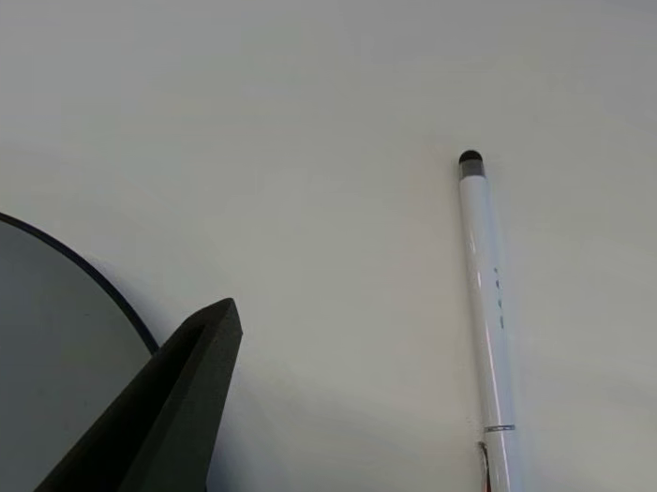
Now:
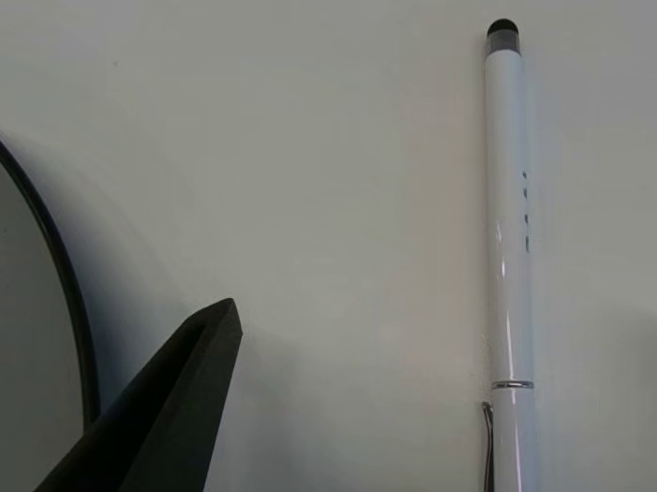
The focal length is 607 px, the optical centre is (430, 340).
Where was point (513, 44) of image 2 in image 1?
[479, 171]
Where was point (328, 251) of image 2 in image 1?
[353, 336]
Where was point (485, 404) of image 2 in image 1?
[480, 443]
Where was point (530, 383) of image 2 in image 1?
[514, 427]
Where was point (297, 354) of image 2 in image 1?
[337, 416]
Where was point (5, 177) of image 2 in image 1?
[116, 305]
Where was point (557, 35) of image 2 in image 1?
[511, 158]
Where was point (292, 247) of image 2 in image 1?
[326, 335]
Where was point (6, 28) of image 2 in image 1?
[84, 176]
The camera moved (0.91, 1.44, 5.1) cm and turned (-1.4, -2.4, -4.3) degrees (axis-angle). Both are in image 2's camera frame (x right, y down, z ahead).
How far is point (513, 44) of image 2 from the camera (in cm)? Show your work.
In image 1: (479, 171)
Lens distortion: small
Without the rotation = (479, 171) rotated by (1.4, 2.4, 4.3) degrees = (518, 159)
Parallax in y = 159 - 44 = 115 px
Pixels from centre = 159 - 340 = -181 px
Depth = (focal length * move down - pixels from centre * move ahead) / parallax = (607 * 1.44 - (-181) * 5.1) / 115 = (874.08 - (-923.1)) / 115 = 1797.18 / 115 = 15.6 cm
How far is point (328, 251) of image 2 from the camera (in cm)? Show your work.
In image 1: (353, 336)
Lens distortion: small
Without the rotation = (353, 336) rotated by (1.4, 2.4, 4.3) degrees = (380, 316)
Parallax in y = 316 - 251 = 65 px
Pixels from centre = 316 - 340 = -24 px
Depth = (focal length * move down - pixels from centre * move ahead) / parallax = (607 * 1.44 - (-24) * 5.1) / 65 = (874.08 - (-122.4)) / 65 = 996.48 / 65 = 15.3 cm
